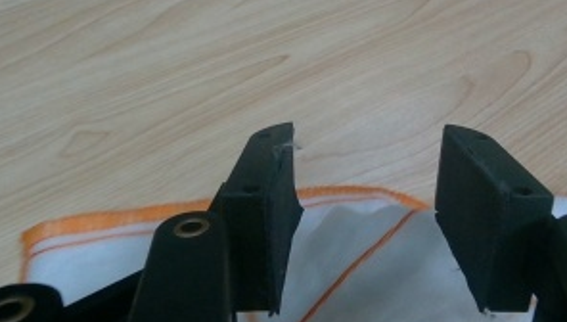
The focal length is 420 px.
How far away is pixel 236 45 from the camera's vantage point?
21.7 centimetres

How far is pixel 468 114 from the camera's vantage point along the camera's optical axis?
0.626 ft

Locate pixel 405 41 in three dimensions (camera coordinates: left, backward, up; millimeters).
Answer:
(-66, -215, 65)

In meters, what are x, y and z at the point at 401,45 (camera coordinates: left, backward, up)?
(-0.063, -0.214, 0.062)

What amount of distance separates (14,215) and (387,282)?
0.147 meters

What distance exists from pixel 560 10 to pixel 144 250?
0.256 m

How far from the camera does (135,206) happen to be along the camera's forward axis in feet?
0.571

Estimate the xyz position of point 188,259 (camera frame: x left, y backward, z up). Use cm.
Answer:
(1.5, -6.8, -1.5)

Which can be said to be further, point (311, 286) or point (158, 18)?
point (158, 18)

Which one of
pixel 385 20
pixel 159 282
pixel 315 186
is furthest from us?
pixel 385 20

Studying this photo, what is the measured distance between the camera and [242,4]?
232mm

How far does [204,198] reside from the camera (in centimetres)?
17.4

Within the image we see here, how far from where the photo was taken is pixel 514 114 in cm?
19.0

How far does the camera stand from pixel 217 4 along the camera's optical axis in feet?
0.766

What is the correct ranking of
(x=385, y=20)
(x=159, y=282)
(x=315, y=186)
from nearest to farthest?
(x=159, y=282) < (x=315, y=186) < (x=385, y=20)

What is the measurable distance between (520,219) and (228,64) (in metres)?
0.174

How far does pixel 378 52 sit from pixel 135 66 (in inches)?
4.85

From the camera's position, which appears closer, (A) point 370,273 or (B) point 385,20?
(A) point 370,273

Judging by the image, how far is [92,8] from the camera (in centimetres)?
23.3

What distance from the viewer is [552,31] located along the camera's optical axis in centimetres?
21.7

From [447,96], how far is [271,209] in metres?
0.148

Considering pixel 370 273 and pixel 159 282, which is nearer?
pixel 159 282

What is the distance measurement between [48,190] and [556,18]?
0.902 feet
